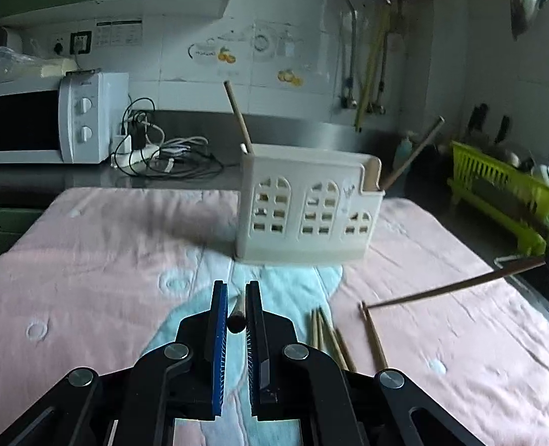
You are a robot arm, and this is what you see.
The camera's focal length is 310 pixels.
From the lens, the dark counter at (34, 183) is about 0.572 m away.
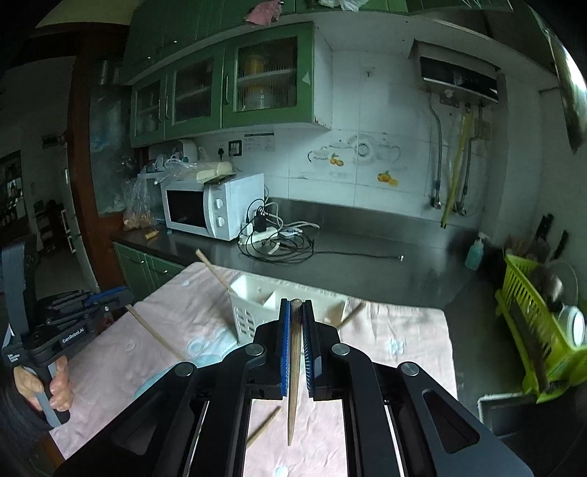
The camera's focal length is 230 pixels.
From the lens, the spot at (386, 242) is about 0.963 m away.
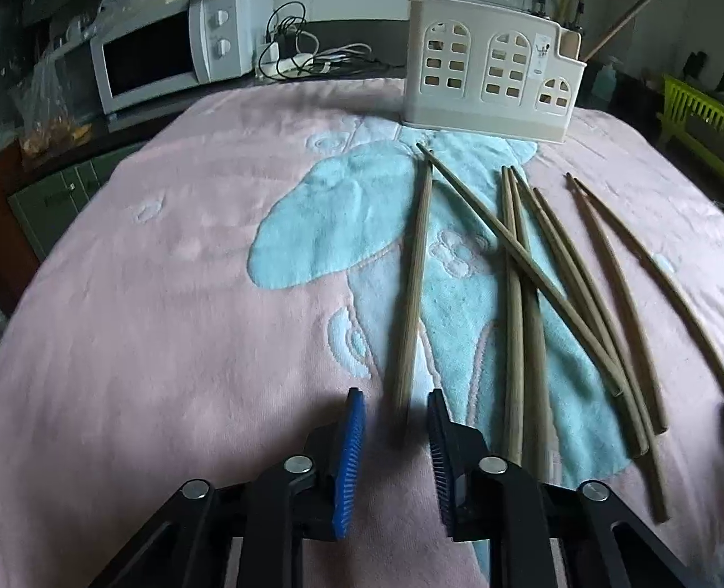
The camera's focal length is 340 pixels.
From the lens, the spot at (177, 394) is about 0.128 m away.
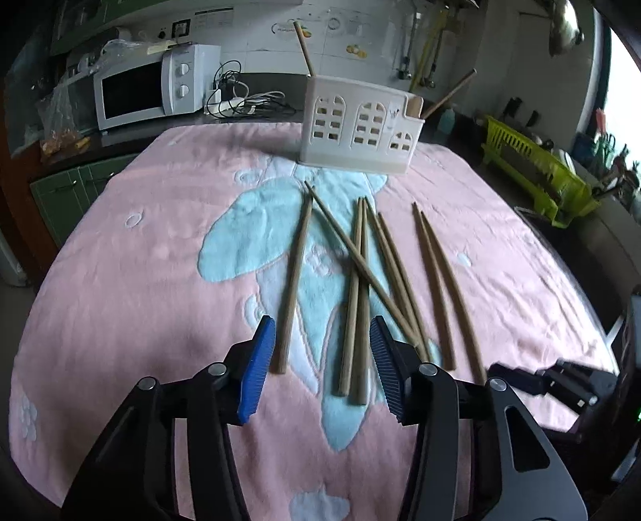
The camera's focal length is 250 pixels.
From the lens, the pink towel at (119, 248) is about 0.197 m away.
